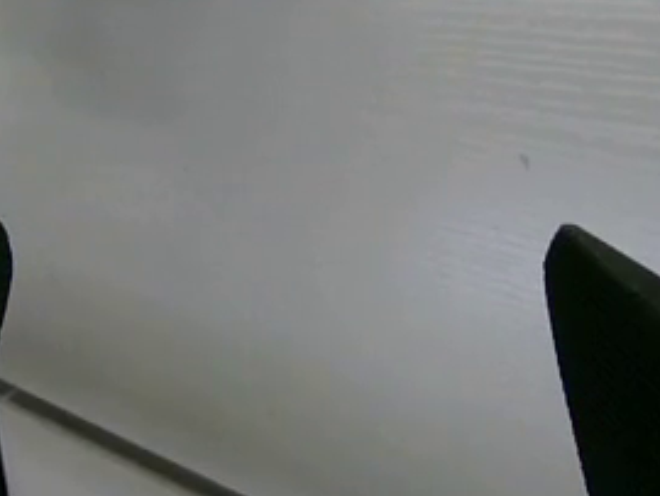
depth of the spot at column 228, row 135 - 42.7cm.
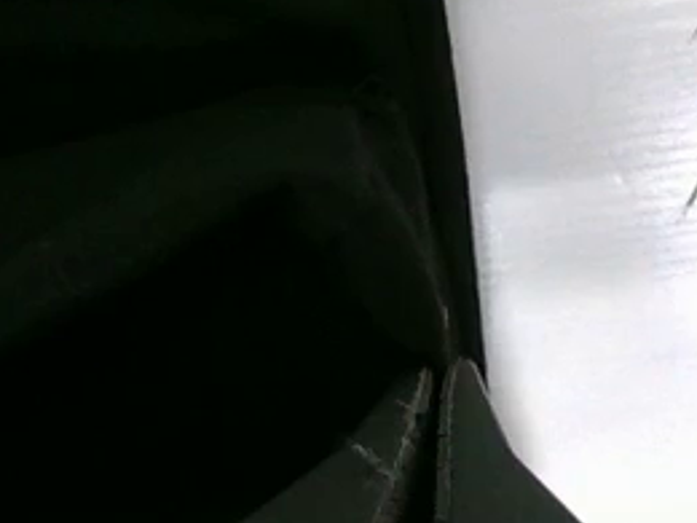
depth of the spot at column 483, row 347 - 23.4cm.
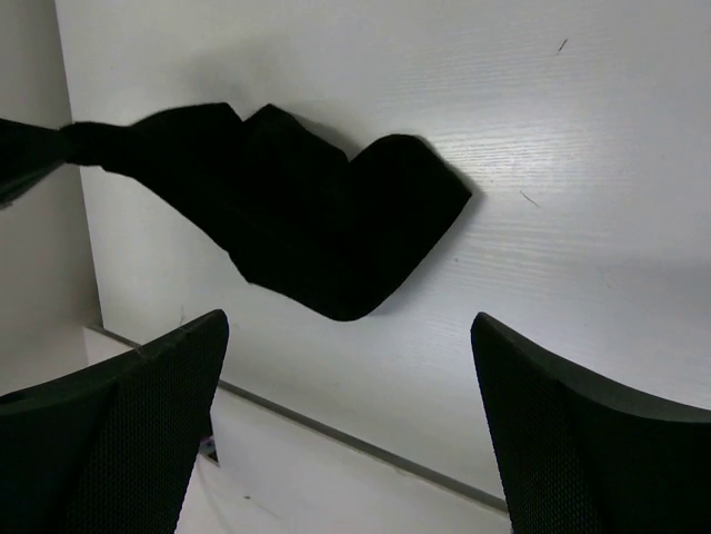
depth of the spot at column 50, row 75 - 72.9cm.
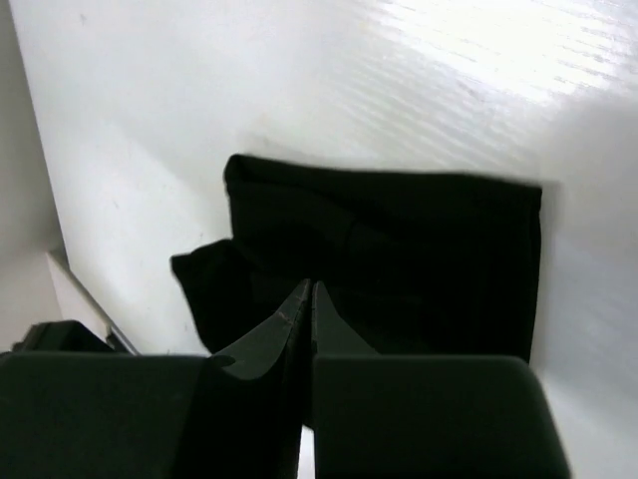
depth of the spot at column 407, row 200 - 17.5cm.
